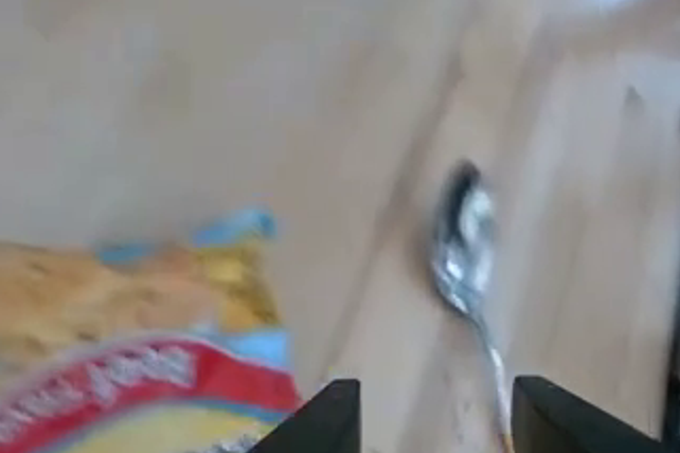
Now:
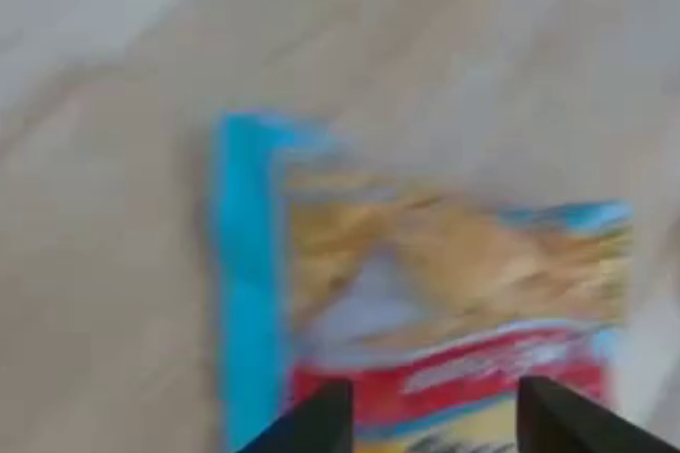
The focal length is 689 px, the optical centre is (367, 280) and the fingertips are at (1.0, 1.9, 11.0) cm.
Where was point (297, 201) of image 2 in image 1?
out of view
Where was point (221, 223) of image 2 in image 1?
out of view
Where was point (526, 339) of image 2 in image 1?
[112, 361]
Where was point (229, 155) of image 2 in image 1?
out of view
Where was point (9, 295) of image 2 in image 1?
out of view
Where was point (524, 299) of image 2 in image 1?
[100, 323]
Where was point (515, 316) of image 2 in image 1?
[93, 342]
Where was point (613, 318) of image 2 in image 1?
[264, 319]
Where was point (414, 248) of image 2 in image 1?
out of view
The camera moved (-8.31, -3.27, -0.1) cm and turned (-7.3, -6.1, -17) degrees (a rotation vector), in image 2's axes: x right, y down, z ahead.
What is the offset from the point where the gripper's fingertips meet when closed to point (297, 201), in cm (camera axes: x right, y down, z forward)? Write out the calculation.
Match in image 1: out of view, so can't triangulate
Depth ≈ 15.9 cm
Right of the camera = (x - centre x) × depth / focal length = (297 - 367) × 15.9 / 689 = -1.6 cm
Down from the camera = (y - centre y) × depth / focal length = (201 - 280) × 15.9 / 689 = -1.8 cm
Offset = (right, down, depth) - fingertips = (-1.6, -1.8, 15.9) - (1.0, 1.9, 11.0) = (-2.6, -3.7, 4.9) cm
Between the fingers? no
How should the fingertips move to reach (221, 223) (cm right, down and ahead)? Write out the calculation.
Match in image 1: out of view, so can't triangulate
Depth ≈ 16.7 cm
Right of the camera = (x - centre x) × depth / focal length = (221 - 367) × 16.7 / 689 = -3.5 cm
Down from the camera = (y - centre y) × depth / focal length = (223 - 280) × 16.7 / 689 = -1.4 cm
Offset = (right, down, depth) - fingertips = (-3.5, -1.4, 16.7) - (1.0, 1.9, 11.0) = (-4.5, -3.3, 5.7) cm
Between the fingers? no
